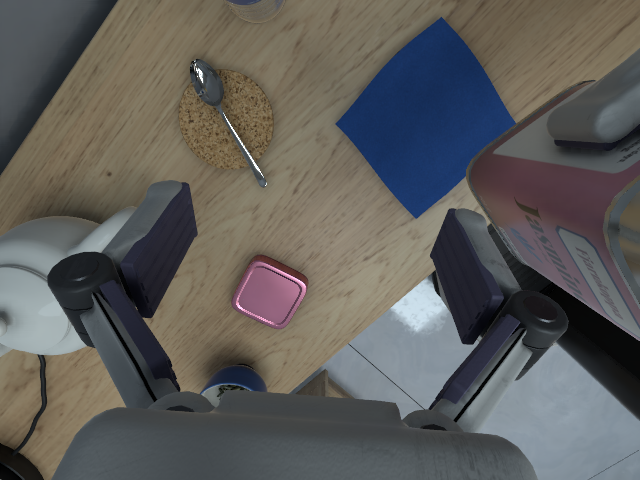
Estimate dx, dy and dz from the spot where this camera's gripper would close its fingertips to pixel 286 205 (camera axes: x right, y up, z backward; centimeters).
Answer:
(-3.8, 3.2, -26.0)

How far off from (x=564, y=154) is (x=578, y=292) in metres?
0.058

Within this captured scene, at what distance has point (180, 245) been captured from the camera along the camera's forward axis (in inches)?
4.84

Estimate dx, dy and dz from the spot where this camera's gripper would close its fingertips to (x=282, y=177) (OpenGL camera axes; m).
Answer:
(-0.041, 0.062, -0.249)

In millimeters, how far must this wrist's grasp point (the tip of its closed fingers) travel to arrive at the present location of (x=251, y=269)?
280

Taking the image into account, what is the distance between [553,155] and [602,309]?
6.0 centimetres

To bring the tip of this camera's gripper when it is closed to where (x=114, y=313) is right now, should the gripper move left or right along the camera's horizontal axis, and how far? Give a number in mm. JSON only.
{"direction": "left", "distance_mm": 48}

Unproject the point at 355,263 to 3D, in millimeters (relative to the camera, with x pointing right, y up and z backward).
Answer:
(43, -29, -418)

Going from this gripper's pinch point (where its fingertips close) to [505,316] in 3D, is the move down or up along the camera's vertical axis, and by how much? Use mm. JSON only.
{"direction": "down", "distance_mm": 28}

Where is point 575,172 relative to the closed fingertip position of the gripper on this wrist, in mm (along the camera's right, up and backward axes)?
(81, 13, 29)

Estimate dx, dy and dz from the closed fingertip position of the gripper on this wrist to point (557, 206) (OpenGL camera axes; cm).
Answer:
(7.7, 0.3, 2.6)

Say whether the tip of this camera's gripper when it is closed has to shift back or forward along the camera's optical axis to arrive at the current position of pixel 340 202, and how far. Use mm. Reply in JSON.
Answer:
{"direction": "forward", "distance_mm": 258}

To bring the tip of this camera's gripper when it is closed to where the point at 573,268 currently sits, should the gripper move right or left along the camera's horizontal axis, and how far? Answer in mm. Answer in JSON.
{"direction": "right", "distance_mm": 94}

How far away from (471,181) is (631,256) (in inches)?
3.70

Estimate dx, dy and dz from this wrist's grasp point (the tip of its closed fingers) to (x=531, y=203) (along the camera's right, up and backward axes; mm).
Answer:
(77, 5, 11)

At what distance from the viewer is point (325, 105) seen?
1.185ft

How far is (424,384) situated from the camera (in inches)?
58.09

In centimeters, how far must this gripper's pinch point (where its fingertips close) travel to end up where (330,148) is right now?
25.6

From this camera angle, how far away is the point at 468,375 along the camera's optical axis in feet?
0.253

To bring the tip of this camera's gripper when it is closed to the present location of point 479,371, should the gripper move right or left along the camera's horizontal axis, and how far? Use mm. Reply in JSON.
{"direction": "right", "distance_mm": 37}
